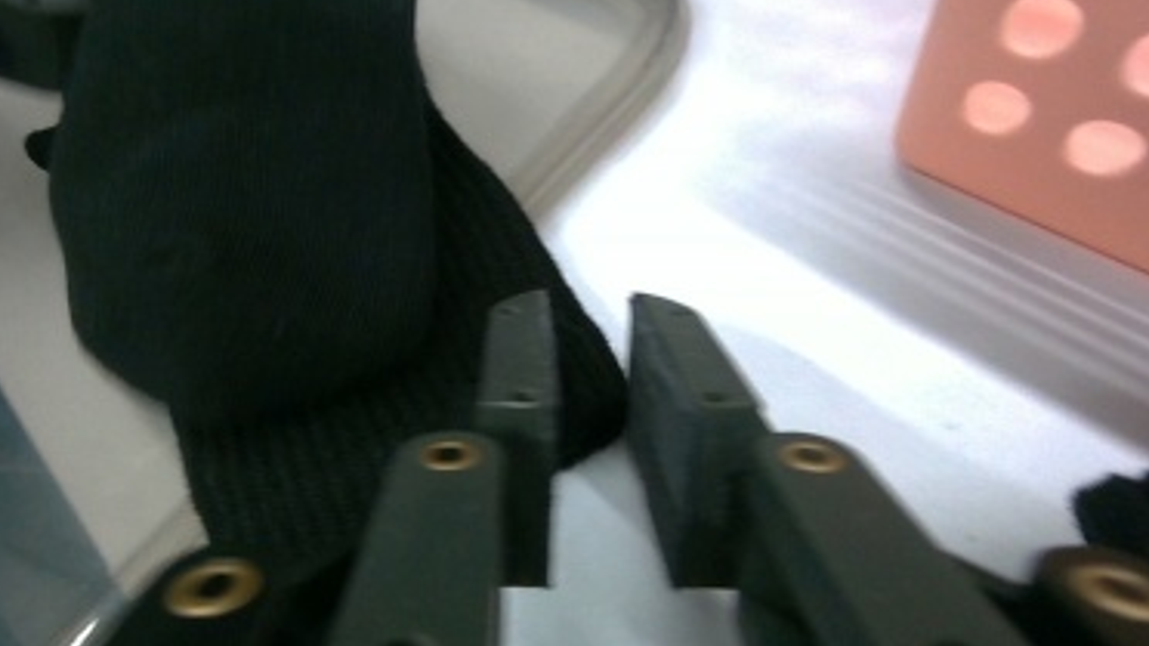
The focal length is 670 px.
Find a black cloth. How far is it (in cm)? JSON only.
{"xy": [298, 236], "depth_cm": 11.2}
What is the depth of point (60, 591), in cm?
11.6
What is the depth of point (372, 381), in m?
0.100
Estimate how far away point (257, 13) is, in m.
0.112
